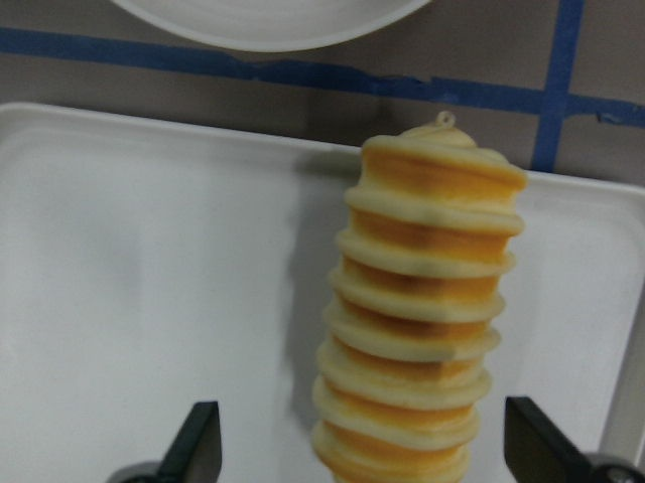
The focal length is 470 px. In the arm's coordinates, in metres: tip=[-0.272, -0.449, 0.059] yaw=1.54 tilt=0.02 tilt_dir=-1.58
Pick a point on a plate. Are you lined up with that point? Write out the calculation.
Plate: at (168, 254)
Spot straight below the gripper: (357, 400)
Gap right in the picture ≈ -0.080 m
Gap up in the picture ≈ 0.049 m
Picture right, in the arm's axes = (cos(yaw), sin(yaw)) = (cos(1.54), sin(1.54)) = (0.031, 1.000)
Picture up, in the arm's axes = (-sin(yaw), cos(yaw)) = (-1.000, 0.031)
Move = gap right × picture right + gap up × picture up = -0.080 × (0.031, 1.000) + 0.049 × (-1.000, 0.031) = (-0.051, -0.078) m
Target = tip + move = (-0.272, -0.449) + (-0.051, -0.078) = (-0.323, -0.527) m
Length of the move = √((-0.051)² + (-0.078)²) = 0.093 m
Lined up (within 0.02 m)? 0.093 ≥ 0.02, so no
